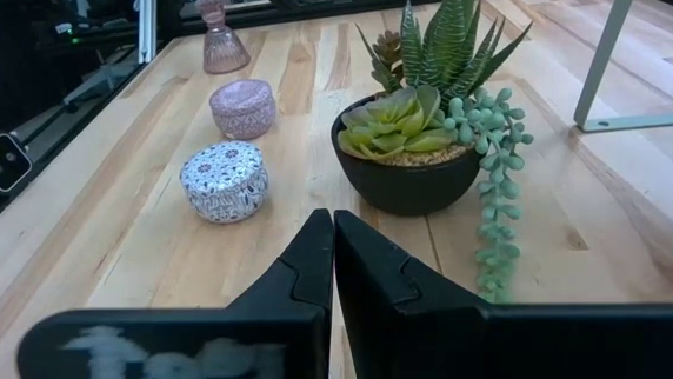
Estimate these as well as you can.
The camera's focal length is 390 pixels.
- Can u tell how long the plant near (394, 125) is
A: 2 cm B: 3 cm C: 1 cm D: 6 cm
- D: 6 cm
